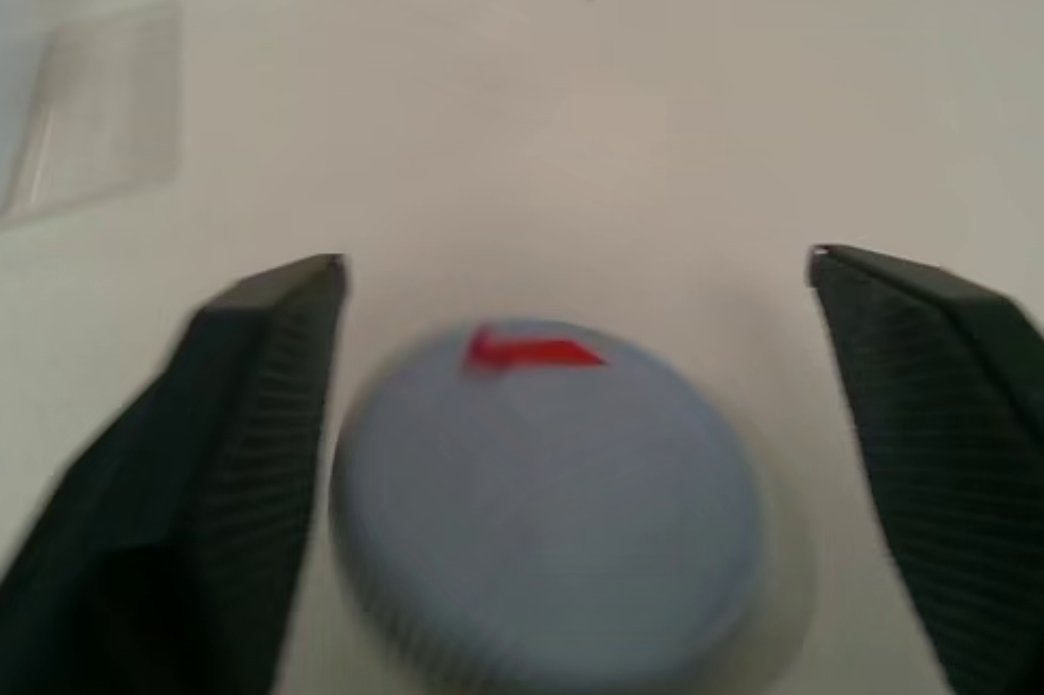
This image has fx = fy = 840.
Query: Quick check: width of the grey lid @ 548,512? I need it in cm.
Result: about 4.5 cm
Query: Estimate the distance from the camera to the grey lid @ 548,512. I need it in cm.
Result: about 8.0 cm
